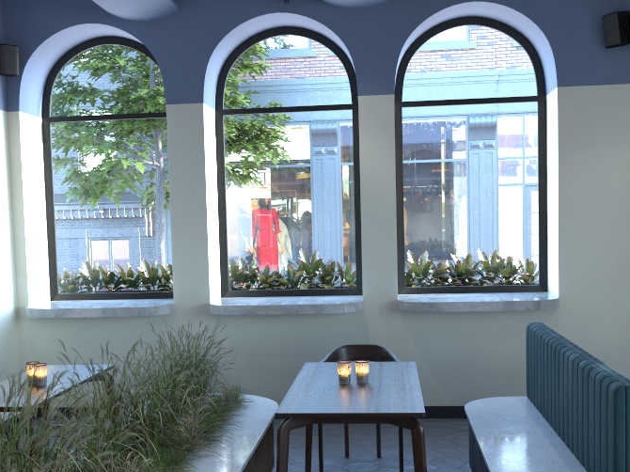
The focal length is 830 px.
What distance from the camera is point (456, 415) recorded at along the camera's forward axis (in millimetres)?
6877

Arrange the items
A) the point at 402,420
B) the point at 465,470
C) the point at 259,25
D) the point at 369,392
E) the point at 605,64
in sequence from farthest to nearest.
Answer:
the point at 259,25 > the point at 605,64 > the point at 465,470 > the point at 369,392 > the point at 402,420

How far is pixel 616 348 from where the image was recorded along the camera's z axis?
6.78 m

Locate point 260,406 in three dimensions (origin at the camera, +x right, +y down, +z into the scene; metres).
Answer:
(-0.35, 1.10, 5.32)

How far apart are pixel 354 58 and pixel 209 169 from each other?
60.4 inches

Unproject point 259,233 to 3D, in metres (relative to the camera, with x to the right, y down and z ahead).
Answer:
(-0.50, -0.02, 7.52)

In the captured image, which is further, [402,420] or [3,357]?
[3,357]

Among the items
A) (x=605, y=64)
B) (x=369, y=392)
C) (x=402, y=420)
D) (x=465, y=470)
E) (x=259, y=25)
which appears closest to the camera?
(x=402, y=420)

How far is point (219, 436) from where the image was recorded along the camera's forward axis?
4.41 meters

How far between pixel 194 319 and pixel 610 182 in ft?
11.8

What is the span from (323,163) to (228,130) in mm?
906

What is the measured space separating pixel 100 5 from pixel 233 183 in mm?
1864

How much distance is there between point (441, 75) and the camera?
7361mm

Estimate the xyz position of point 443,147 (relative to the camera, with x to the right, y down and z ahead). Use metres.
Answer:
(1.12, -0.77, 7.37)

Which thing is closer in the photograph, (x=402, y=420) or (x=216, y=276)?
(x=402, y=420)

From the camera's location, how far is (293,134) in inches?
295

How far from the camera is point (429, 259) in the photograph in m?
7.39

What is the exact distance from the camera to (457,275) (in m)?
7.37

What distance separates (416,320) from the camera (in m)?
6.91

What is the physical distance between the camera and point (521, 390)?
22.5 feet

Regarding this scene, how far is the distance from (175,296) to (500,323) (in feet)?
8.98

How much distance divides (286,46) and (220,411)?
3.83 metres
